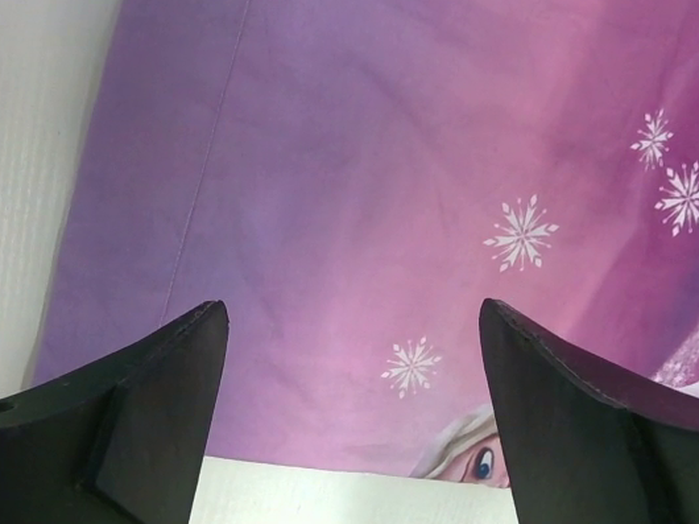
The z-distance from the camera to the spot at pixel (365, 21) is 227 millimeters.
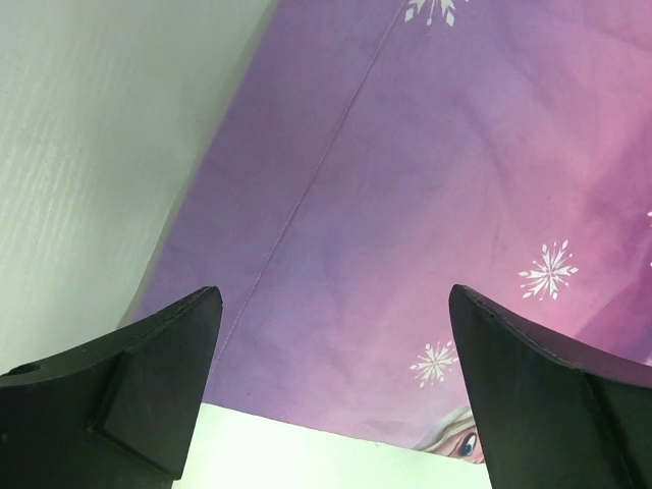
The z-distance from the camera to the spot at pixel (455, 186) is 215 millimeters.
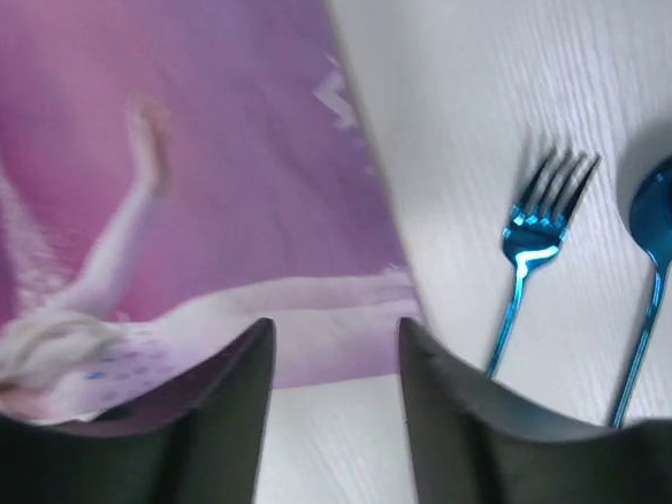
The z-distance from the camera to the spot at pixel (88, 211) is 236 millimeters.
